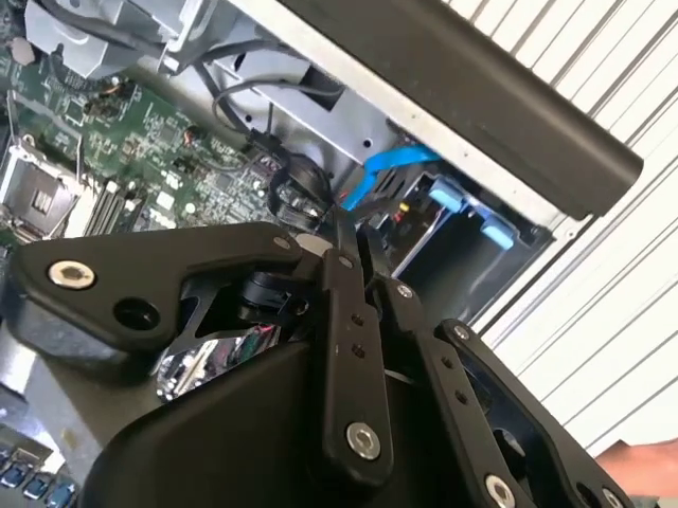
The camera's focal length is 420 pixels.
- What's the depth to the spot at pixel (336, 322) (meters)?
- Roughly 0.089 meters.
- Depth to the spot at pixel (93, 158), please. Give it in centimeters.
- I'd say 36.8 centimeters.
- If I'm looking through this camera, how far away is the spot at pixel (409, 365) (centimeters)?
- I'd estimate 9.9 centimeters.
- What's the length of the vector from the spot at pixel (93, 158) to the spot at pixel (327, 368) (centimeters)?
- approx 37.6 centimeters
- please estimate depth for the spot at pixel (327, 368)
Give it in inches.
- Somewhere near 3.0 inches.
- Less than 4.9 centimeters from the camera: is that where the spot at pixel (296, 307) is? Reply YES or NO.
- NO
